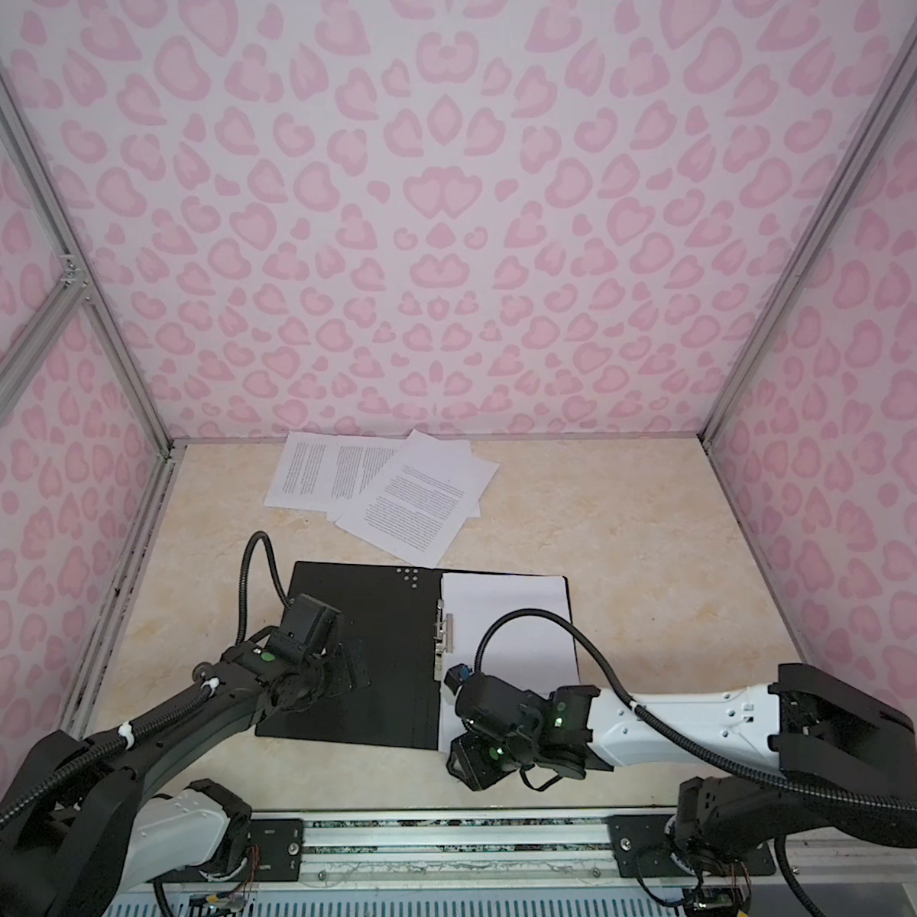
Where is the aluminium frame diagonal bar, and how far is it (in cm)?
(69, 290), 90.6 cm
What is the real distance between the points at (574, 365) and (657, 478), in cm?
29.3
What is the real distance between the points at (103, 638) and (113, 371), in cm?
49.3
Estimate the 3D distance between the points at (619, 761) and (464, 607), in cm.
41.5
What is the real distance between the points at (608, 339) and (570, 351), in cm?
7.2
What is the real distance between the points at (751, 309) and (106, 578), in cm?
128.3
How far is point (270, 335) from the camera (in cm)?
107.7
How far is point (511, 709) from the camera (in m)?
0.64
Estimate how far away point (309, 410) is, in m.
1.21
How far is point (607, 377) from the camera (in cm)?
115.5
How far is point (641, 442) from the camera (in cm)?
123.0
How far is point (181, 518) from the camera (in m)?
1.12
